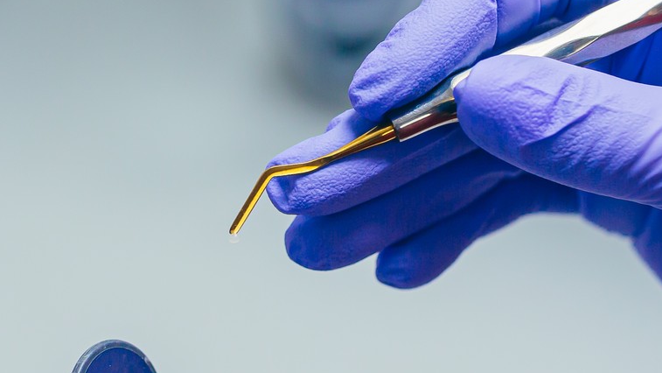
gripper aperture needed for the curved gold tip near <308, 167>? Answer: roughly 0.2 centimeters
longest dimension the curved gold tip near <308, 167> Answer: 3.3 centimeters, roughly.
